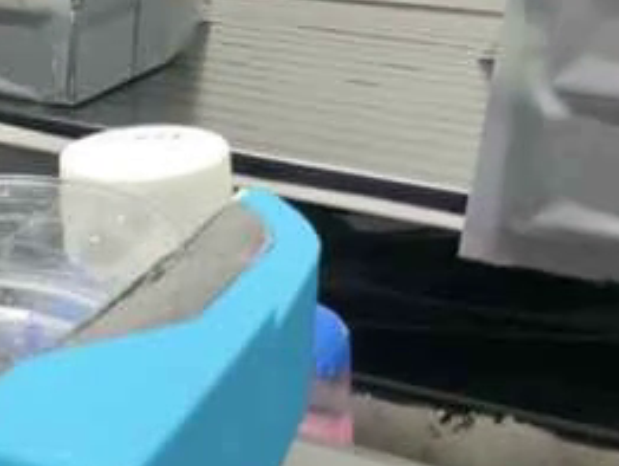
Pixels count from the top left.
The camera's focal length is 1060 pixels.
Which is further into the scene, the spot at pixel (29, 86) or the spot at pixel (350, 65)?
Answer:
The spot at pixel (350, 65) is more distant.
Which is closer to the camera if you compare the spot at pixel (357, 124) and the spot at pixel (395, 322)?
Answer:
The spot at pixel (357, 124) is in front.
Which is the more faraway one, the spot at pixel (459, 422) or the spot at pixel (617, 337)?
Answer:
The spot at pixel (617, 337), I'd say.
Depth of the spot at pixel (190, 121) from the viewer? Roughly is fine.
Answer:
Estimated at 377 mm.
